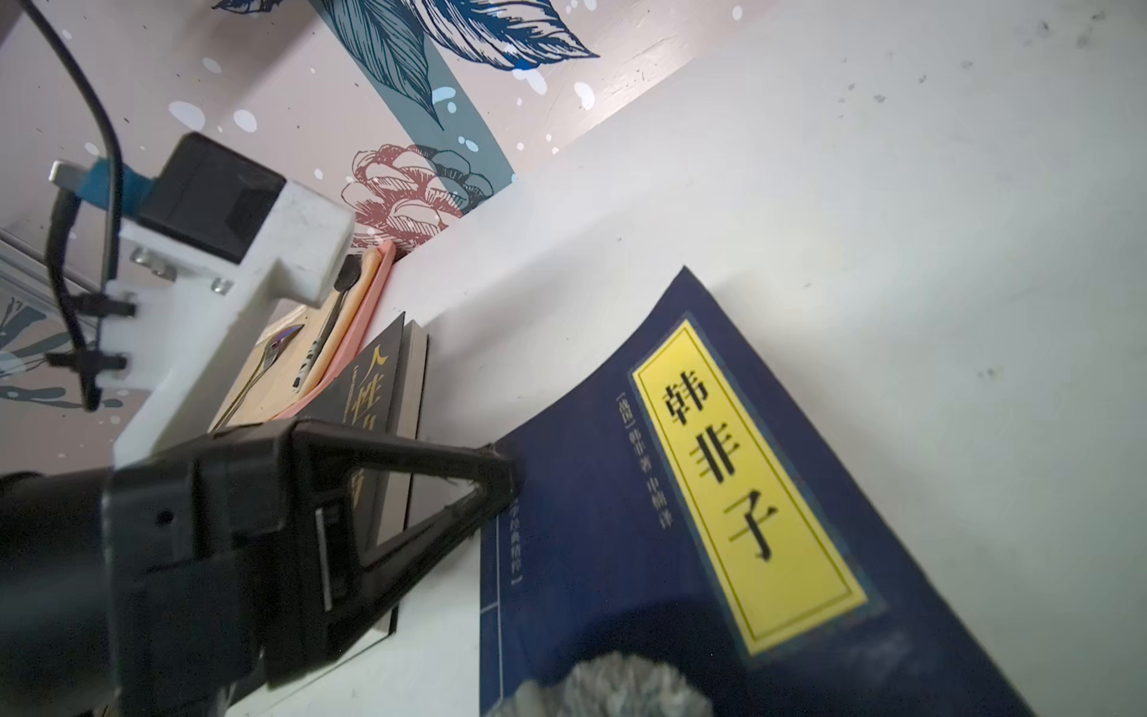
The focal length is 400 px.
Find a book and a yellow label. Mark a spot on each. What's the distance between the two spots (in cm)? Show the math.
Book: at (690, 541), depth: about 10.2 cm
Yellow label: at (782, 571), depth: about 8.7 cm
Difference in the image plane: about 1.5 cm
Depth difference = 10.2 - 8.7 = 1.5 cm
Total distance = sqrt(difference in the image plane^2 + depth difference^2) = sqrt(1.5^2 + 1.5^2) = 2.1 cm
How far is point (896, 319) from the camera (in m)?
0.111
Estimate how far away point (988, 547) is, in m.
0.080
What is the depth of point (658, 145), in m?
0.271
